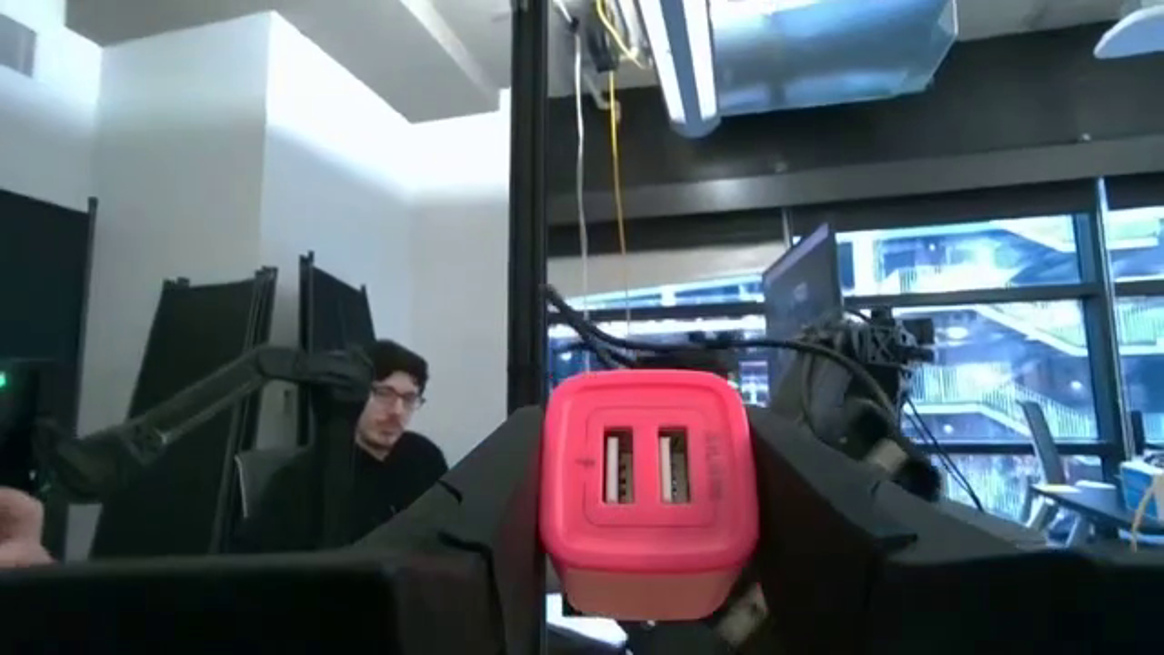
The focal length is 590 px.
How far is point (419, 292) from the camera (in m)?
3.17
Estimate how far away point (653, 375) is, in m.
0.10
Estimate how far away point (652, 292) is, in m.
3.14
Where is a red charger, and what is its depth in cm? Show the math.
Pixel: (648, 470)
Edges: (649, 370), (649, 619)
Apparent span = 619 − 370 = 249 px
True span ≈ 4.1 cm
Distance = focal length × true span / apparent span = 590 × 4.1 / 249 = 9.7 cm
